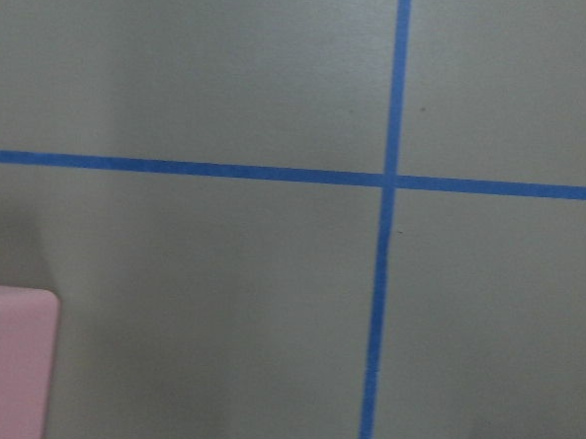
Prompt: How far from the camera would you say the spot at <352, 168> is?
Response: Approximately 35 cm

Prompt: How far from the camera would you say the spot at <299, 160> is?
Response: Approximately 35 cm

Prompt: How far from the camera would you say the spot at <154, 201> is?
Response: Approximately 35 cm

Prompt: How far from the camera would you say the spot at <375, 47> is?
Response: Approximately 35 cm

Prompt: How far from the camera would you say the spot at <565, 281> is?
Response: Approximately 34 cm

